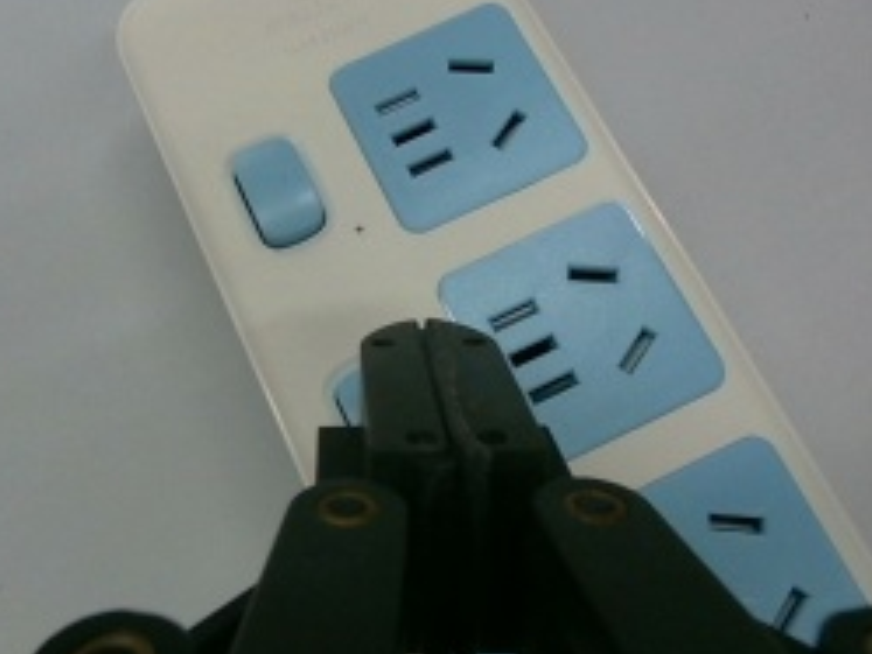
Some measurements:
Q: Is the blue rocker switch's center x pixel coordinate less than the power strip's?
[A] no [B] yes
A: B
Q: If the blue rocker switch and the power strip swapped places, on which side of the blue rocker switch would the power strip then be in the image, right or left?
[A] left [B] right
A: A
